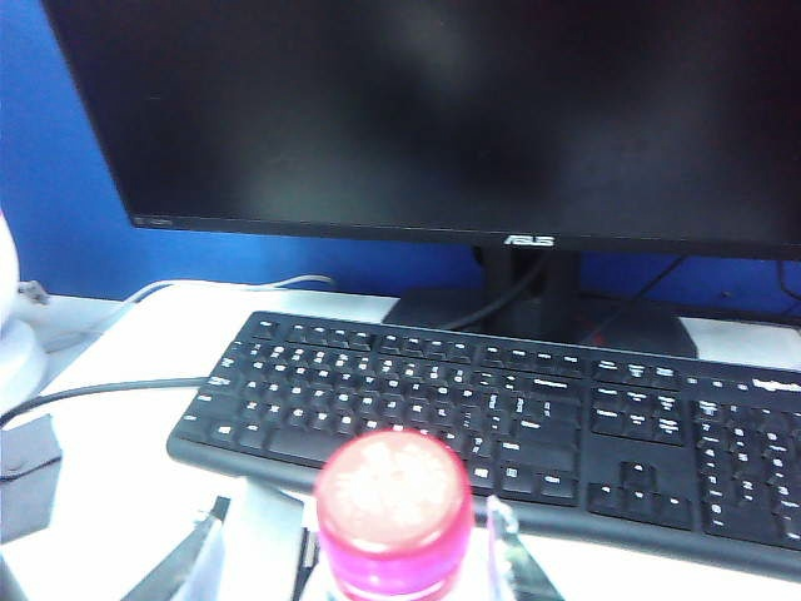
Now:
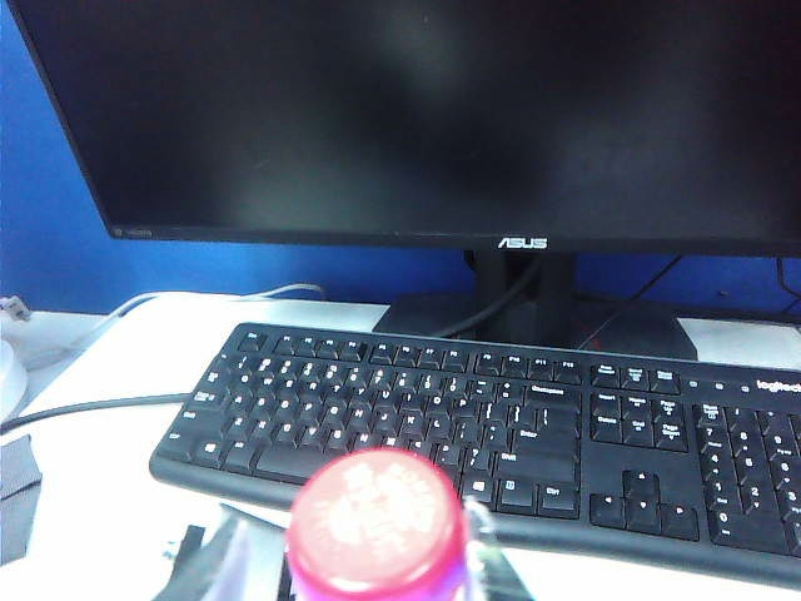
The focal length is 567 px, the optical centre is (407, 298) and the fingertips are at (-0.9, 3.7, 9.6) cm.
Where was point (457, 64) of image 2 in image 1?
[468, 65]
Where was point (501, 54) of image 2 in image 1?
[512, 56]
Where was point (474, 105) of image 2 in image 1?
[484, 106]
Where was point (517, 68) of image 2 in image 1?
[527, 70]
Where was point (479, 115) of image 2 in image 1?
[489, 116]
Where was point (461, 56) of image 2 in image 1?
[472, 57]
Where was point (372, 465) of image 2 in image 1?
[389, 443]
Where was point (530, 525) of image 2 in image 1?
[530, 511]
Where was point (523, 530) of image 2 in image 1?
[524, 515]
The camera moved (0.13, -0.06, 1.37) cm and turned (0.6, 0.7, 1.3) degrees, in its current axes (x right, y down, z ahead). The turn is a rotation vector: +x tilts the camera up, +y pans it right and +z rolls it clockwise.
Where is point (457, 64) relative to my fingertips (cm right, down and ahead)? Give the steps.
Match in image 1: (468, 65)
Lens distortion: small
Without the rotation = (468, 65) rotated by (-0.6, -0.7, -1.3) degrees = (456, 71)
Parallax in y = 71 - 64 = 7 px, too small to triangulate
Depth ≈ 30.7 cm
Right of the camera = (x - centre x) · depth / focal length = (457 - 407) · 30.7 / 567 = 2.7 cm
Down from the camera = (y - centre y) · depth / focal length = (64 - 298) · 30.7 / 567 = -12.7 cm
From the fingertips = (right, down, depth) - fingertips = (2.7, -12.7, 30.7) - (-0.9, 3.7, 9.6) = (3.6, -16.4, 21.1) cm
Would the fingertips close on that exact spot? no
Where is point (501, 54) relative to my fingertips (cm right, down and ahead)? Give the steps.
Match in image 1: (512, 56)
Lens distortion: small
Without the rotation = (512, 56) rotated by (-0.6, -0.7, -1.3) degrees = (499, 61)
Parallax in y = 61 - 54 = 7 px, too small to triangulate
Depth ≈ 30.0 cm
Right of the camera = (x - centre x) · depth / focal length = (501 - 407) · 30.0 / 567 = 5.0 cm
Down from the camera = (y - centre y) · depth / focal length = (54 - 298) · 30.0 / 567 = -12.9 cm
From the fingertips = (right, down, depth) - fingertips = (5.0, -12.9, 30.0) - (-0.9, 3.7, 9.6) = (5.9, -16.6, 20.4) cm
Would the fingertips close on that exact spot? no
